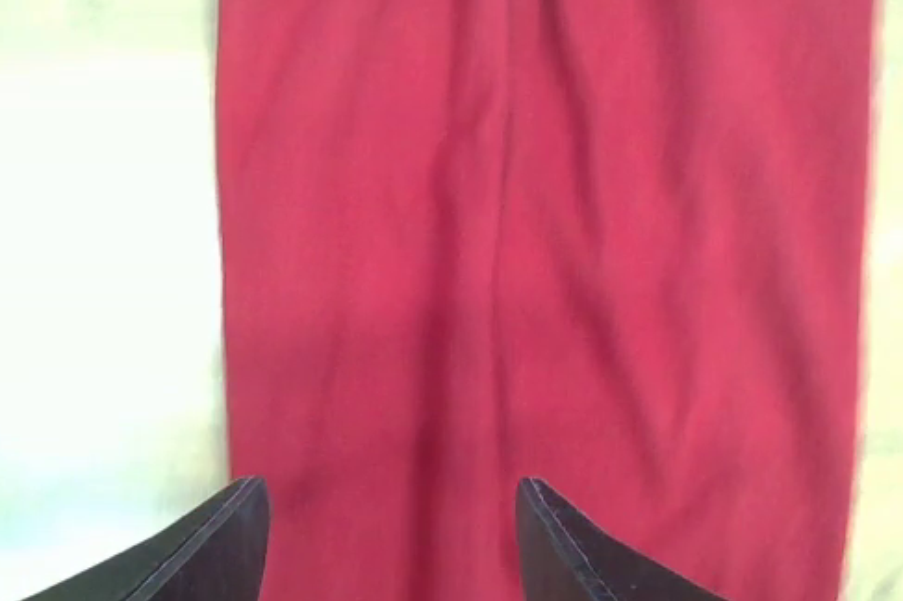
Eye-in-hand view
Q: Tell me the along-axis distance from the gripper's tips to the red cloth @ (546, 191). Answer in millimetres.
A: Around 117 millimetres
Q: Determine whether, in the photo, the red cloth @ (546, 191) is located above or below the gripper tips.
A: Above
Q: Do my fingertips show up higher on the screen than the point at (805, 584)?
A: Yes
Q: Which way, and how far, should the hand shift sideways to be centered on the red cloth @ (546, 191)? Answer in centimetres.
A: Right 4.6 centimetres
